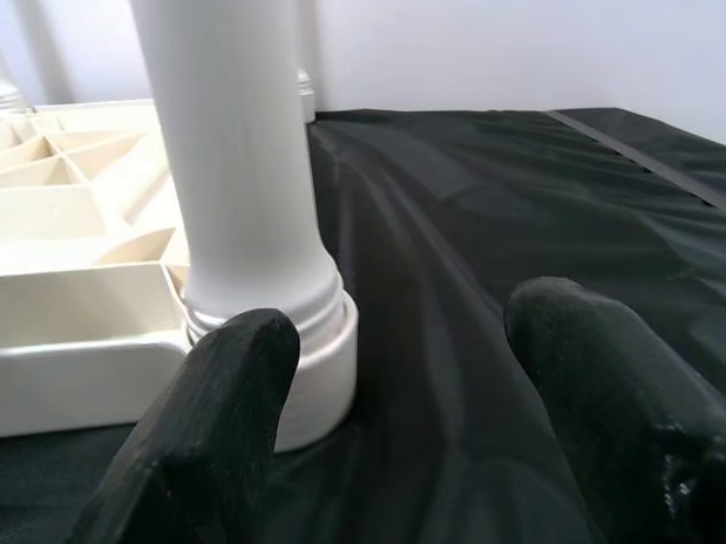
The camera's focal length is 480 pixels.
Measured from the camera, the point at (548, 175) is 40.6 cm away.
The camera is separated from the point at (535, 189) by 37.5 cm.
In camera coordinates, the point at (476, 483) has a depth of 13.5 cm.
The point at (392, 500) sits 13.1 cm from the camera.
Between the point at (548, 175) and the point at (535, 189), the distance is 4.2 cm.
The z-distance from the camera to the point at (544, 320) is 8.7 cm.
The distance from the camera to the point at (436, 190) comes out to 36.5 cm.
In camera coordinates, the point at (466, 353) has a depth of 18.8 cm.
